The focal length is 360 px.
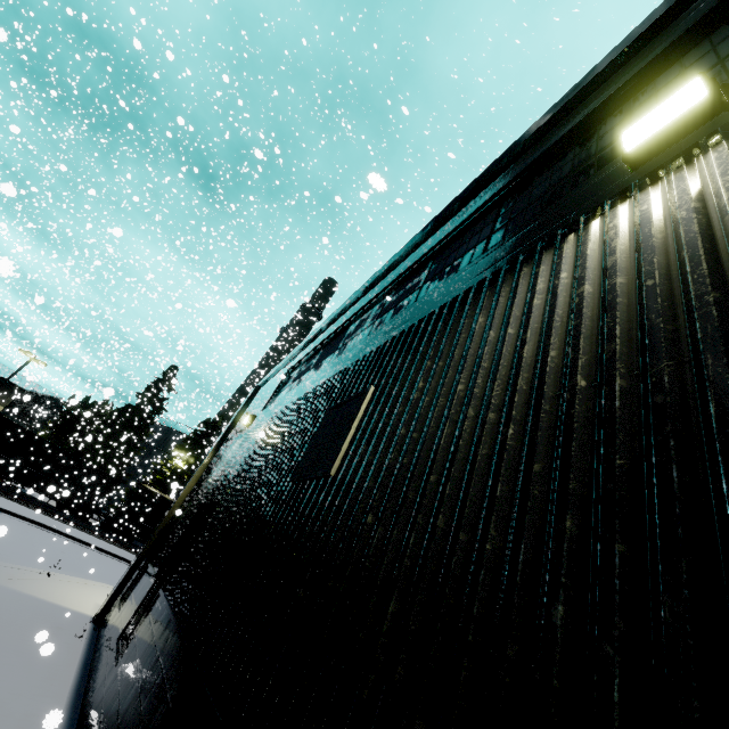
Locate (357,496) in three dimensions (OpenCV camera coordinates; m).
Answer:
(-0.05, 0.95, 2.64)

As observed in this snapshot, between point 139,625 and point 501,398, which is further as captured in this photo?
point 139,625

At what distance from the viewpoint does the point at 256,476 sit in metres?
5.48

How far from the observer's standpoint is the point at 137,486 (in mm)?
37562

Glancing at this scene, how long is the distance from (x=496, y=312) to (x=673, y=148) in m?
1.34

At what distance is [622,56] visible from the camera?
11.9 feet

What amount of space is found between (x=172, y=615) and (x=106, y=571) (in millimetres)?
19694

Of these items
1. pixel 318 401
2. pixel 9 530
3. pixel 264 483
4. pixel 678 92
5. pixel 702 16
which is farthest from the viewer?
pixel 9 530

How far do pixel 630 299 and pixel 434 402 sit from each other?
1.28m

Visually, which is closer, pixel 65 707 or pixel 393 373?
pixel 393 373

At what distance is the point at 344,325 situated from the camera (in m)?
7.75

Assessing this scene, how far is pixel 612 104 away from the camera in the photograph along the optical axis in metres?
3.50

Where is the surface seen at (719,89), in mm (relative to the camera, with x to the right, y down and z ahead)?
(1926, -1493, 1979)

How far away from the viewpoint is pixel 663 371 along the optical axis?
136 cm

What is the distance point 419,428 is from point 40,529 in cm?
2830

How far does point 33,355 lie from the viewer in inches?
1249

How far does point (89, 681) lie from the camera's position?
6.09 m

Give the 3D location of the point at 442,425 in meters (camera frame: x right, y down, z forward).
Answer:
(0.50, 0.39, 2.32)

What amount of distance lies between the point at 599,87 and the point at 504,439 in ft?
14.0

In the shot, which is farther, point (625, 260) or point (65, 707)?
point (65, 707)

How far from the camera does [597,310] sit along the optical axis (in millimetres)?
1834

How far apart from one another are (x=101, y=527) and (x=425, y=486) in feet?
139

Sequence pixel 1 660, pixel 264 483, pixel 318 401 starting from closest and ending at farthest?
1. pixel 264 483
2. pixel 318 401
3. pixel 1 660
